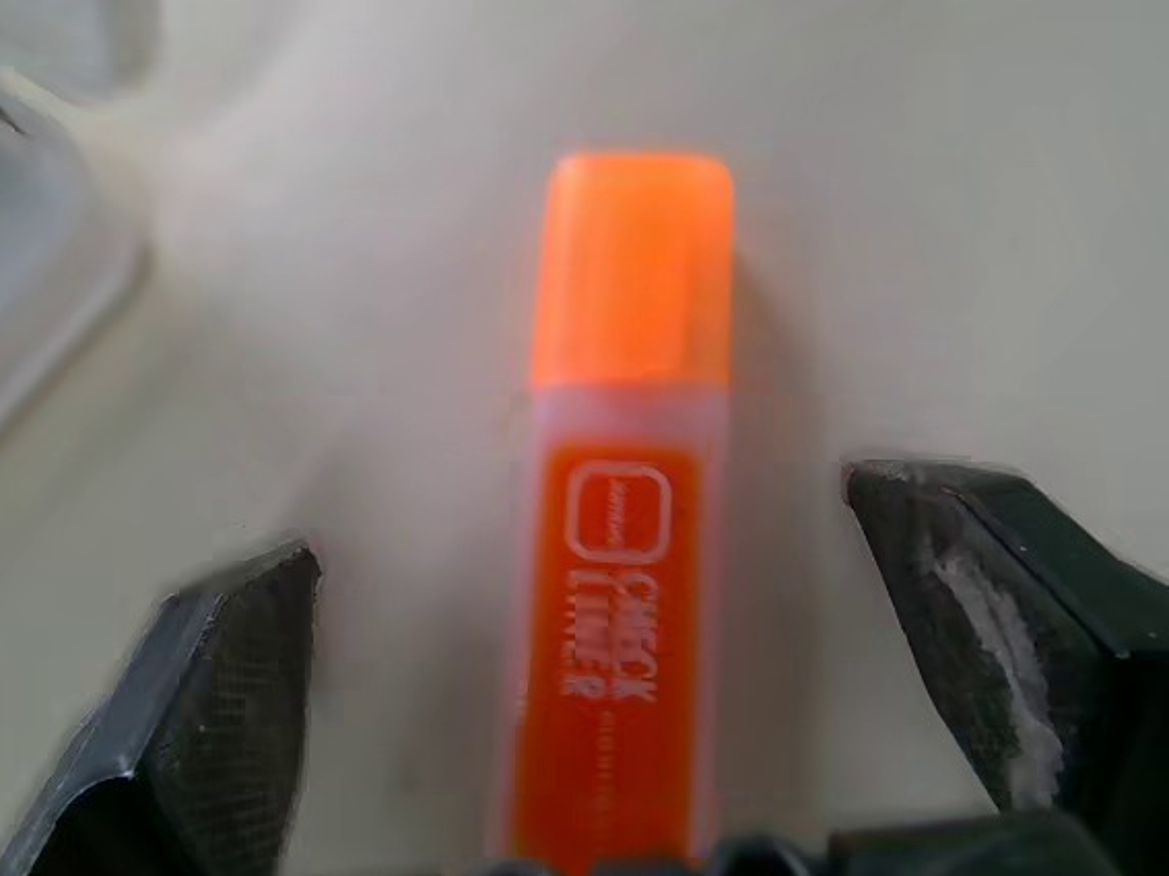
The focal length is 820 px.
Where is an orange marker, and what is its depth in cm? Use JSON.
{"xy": [607, 782], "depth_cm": 8.6}
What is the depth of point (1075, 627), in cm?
6.1
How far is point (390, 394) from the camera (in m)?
0.118
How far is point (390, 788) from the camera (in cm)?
9.9
